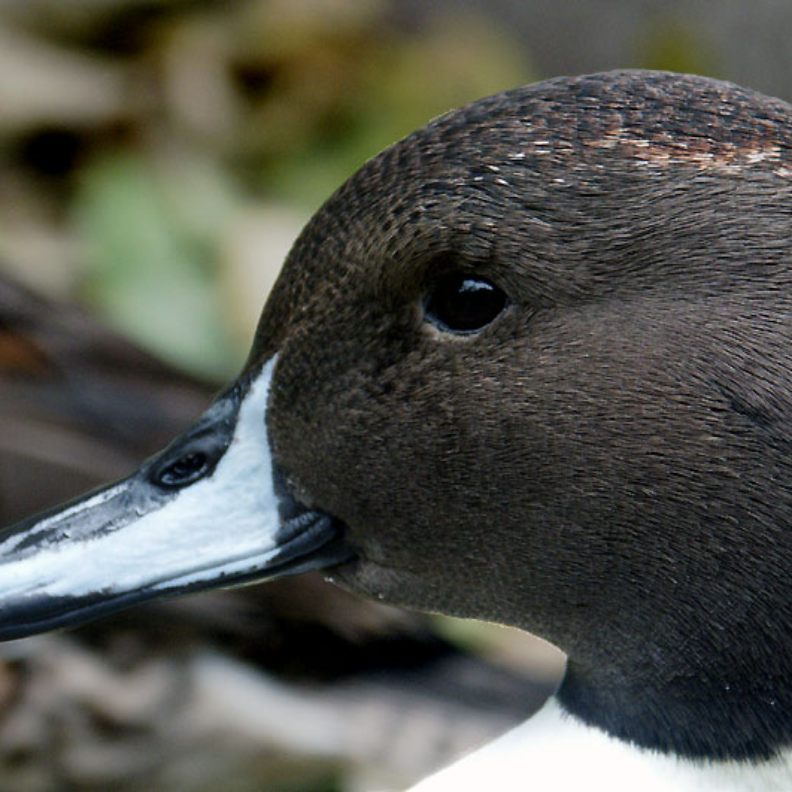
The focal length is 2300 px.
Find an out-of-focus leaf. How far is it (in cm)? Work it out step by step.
Pixel: (152, 266)
Edge pixels: (99, 161), (215, 379)
Size in the image = √((215 − 99)² + (379 − 161)²) = 247 px
True size ≈ 4.5 cm
Depth = focal length × true size / size in the image = 2300 × 4.5 / 247 = 41.9 cm
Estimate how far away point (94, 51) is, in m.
0.459
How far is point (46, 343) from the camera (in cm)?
30.7
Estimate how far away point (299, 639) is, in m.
0.296
